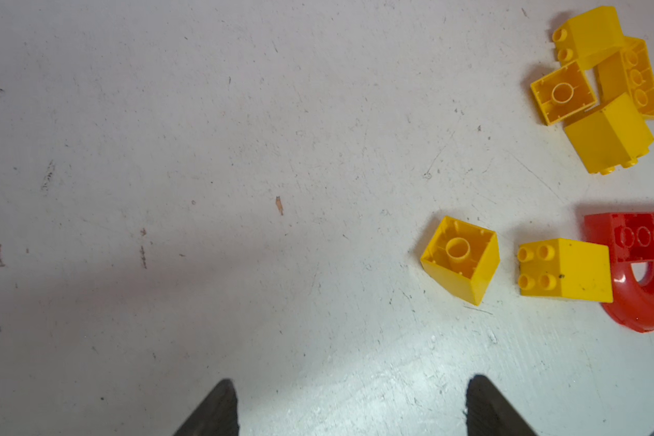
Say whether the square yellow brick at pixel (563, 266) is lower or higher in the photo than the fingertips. higher
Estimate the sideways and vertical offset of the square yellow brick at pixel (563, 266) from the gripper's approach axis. 5.0 in right, then 1.3 in down
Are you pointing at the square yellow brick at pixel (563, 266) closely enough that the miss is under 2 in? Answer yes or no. no
